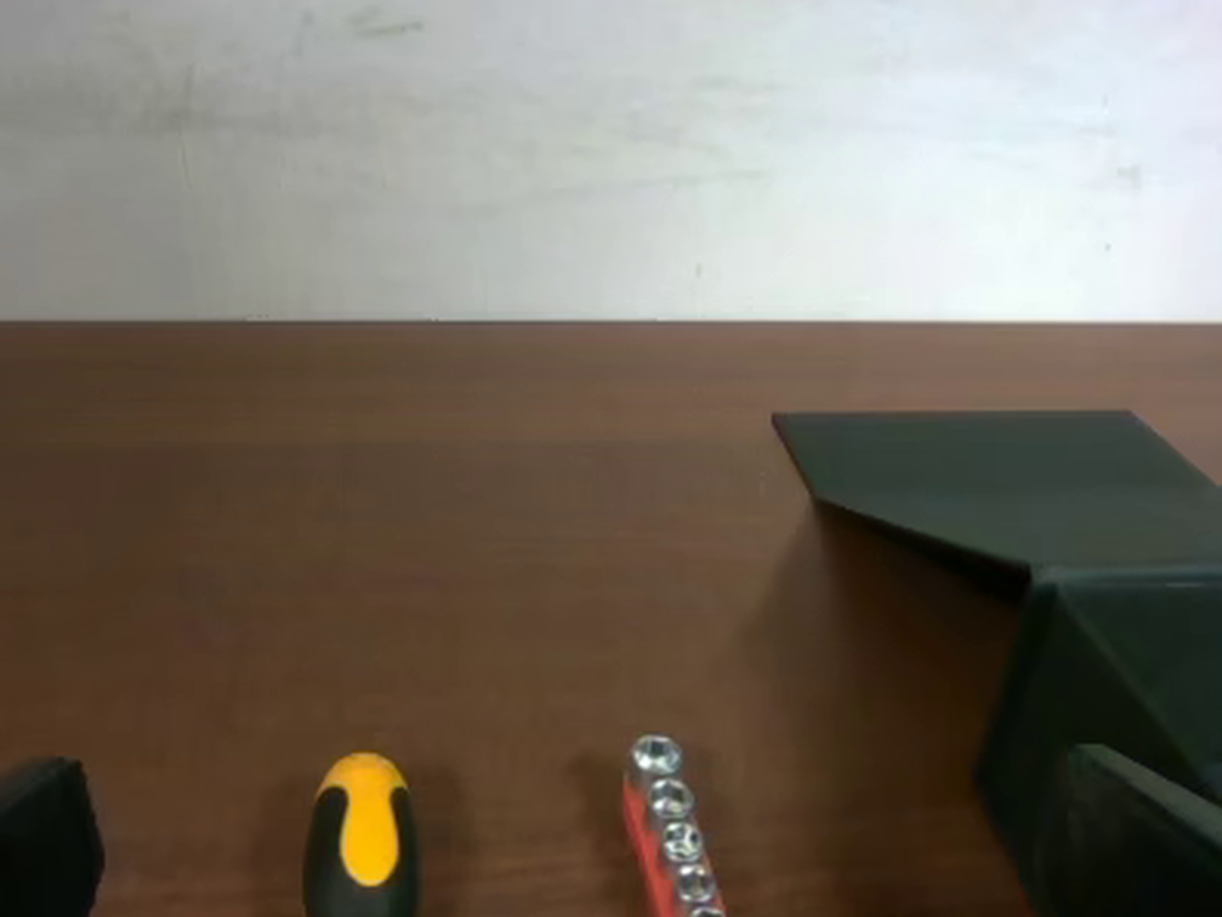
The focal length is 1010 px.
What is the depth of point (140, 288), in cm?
60.5
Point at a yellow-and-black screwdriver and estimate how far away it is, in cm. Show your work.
Position in the image: (359, 878)
Endpoints: (303, 878), (418, 878)
Size in the image = 418 - 303 = 115 px
Actual size ~ 2.9 cm
Depth = focal length * actual size / size in the image = 1010 * 2.9 / 115 = 25.5 cm
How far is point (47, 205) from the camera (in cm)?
57.4
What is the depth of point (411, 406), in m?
0.54
